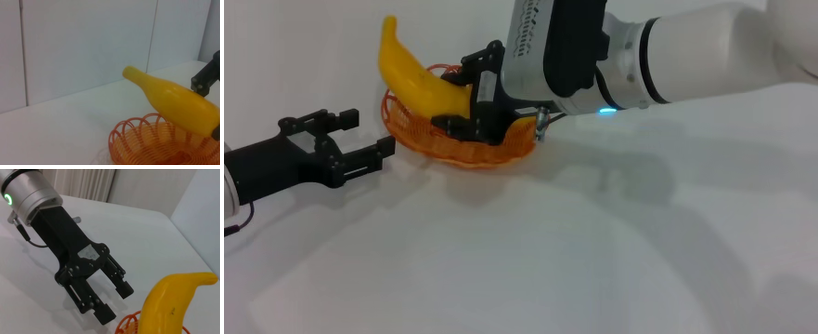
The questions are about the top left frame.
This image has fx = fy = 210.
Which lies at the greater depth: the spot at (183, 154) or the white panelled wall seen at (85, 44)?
white panelled wall seen at (85, 44)
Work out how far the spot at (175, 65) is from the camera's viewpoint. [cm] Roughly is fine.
78
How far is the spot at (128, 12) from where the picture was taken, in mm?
521
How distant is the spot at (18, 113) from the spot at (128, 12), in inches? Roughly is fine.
14
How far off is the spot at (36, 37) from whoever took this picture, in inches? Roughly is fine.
15
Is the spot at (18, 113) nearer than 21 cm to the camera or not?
no
